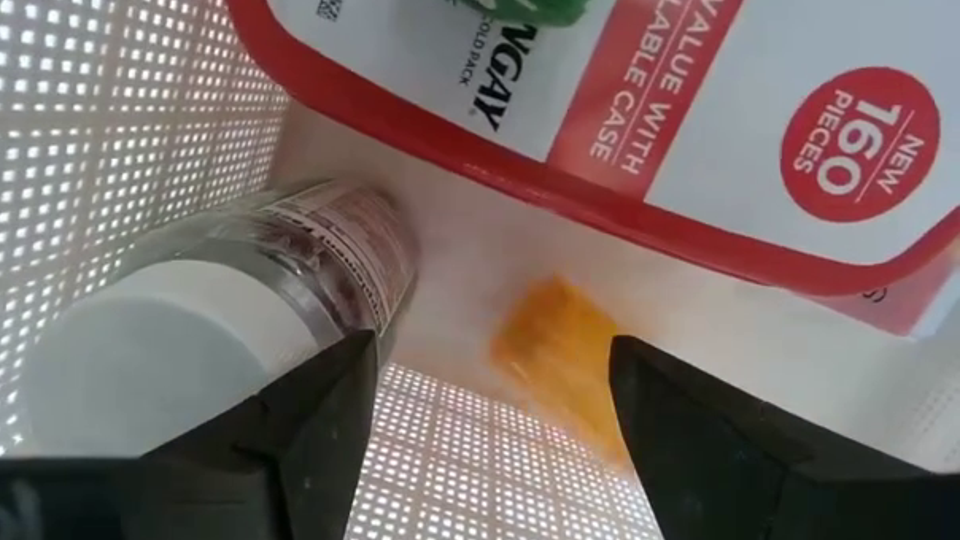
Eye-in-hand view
To get to the green roll at (523,5), what vertical direction in the photo does the red first-aid case at (722,121) need to move in? -> up
Does the red first-aid case at (722,121) show up to the right of the hand in the frame? Return a boolean. -> True
Which side of the gripper jaws is the white basket at (113,108) on in the image, right or left? -> left
The white basket at (113,108) is the target. Which way does the green roll at (523,5) have to move in the image to reach it, right or left? -> left
